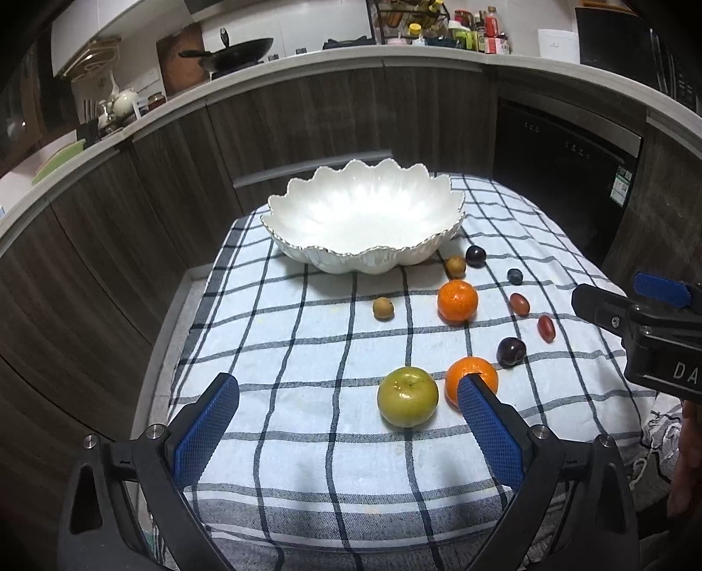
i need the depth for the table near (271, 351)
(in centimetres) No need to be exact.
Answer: 27cm from the camera.
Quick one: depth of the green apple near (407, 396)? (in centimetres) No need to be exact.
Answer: That's 18cm.
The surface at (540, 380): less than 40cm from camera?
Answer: yes
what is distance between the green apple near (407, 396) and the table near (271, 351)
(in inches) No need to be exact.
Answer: That's roughly 6in.
